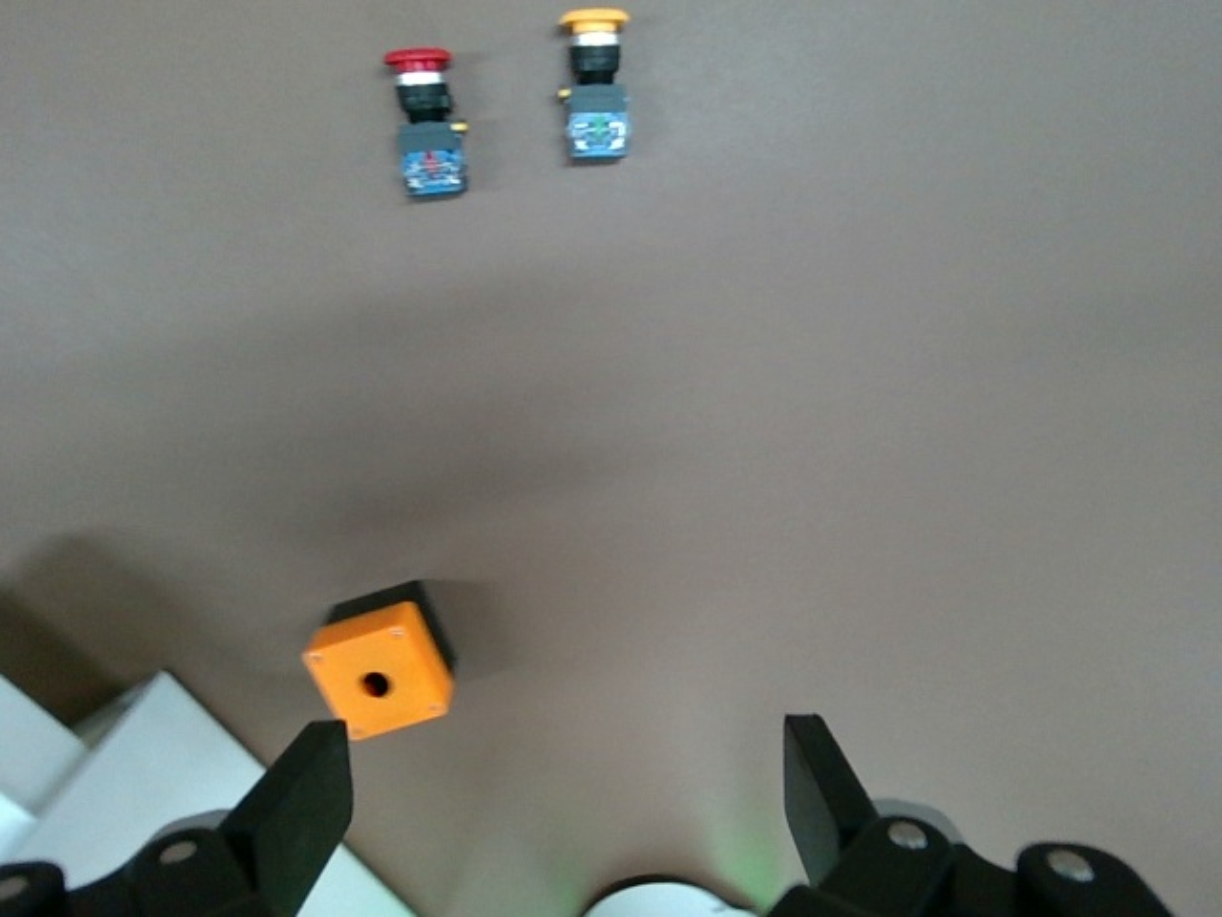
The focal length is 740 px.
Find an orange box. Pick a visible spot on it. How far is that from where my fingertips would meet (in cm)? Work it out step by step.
Where the fingertips would meet: at (566, 730), depth ≈ 16.4 cm
Orange box: at (379, 660), depth ≈ 49.5 cm
Ahead = object depth − fingertip depth = 49.5 − 16.4 = 33.1 cm
Right of the fingertips ≈ -14.8 cm
Down from the fingertips ≈ 7.4 cm
Distance = √(ahead² + right² + down²) = √(33.1² + (-14.8)² + 7.4²) = 37.0 cm
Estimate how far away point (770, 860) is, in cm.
66.8
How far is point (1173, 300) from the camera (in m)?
0.510
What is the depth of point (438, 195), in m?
0.457
